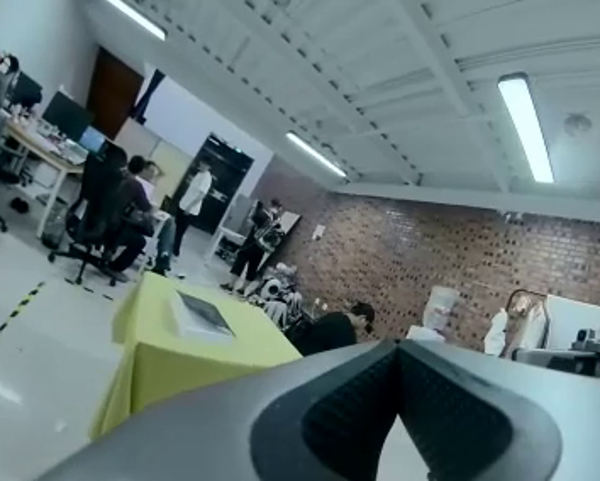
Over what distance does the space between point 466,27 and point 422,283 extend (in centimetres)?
277.0

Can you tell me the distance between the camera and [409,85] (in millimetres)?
2031

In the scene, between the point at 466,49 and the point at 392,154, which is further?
the point at 392,154

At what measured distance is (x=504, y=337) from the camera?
159.8 centimetres

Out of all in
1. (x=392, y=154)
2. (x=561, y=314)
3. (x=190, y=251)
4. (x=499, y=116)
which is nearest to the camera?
(x=561, y=314)

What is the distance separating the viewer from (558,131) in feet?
4.356

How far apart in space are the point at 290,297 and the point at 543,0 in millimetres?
4622

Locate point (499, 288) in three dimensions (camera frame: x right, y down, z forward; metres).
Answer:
(1.998, 0.569, 2.098)

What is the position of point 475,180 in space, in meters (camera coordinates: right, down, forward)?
(2.270, -0.792, 2.764)

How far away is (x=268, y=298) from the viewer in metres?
4.629

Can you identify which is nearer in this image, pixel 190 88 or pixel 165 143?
pixel 190 88

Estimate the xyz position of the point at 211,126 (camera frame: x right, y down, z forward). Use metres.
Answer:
(-2.856, -3.351, 7.675)

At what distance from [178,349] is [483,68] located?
2.439 metres

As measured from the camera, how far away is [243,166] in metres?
8.784

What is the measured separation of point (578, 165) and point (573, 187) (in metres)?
0.362

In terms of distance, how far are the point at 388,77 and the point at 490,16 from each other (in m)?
1.170

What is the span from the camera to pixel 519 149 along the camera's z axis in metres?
1.850

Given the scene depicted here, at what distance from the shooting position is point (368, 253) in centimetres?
391.8

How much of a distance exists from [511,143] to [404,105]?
4.029ft

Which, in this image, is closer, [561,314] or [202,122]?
[561,314]

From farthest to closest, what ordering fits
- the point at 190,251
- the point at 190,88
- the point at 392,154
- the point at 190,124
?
1. the point at 190,124
2. the point at 190,251
3. the point at 190,88
4. the point at 392,154

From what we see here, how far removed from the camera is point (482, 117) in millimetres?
1618

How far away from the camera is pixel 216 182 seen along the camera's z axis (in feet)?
28.497
